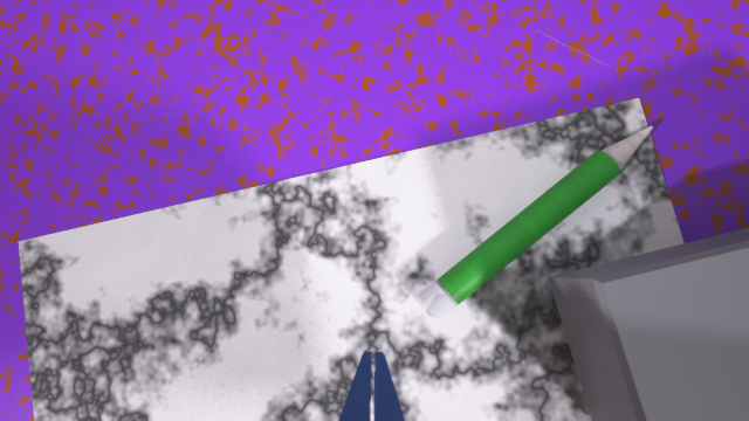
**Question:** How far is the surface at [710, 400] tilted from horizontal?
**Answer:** 0 deg

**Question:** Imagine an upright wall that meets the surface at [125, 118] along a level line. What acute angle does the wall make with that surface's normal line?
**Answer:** 0 deg

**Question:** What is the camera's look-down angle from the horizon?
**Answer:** 80 deg

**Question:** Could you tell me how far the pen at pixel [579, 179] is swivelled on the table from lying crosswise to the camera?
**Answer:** 39 deg

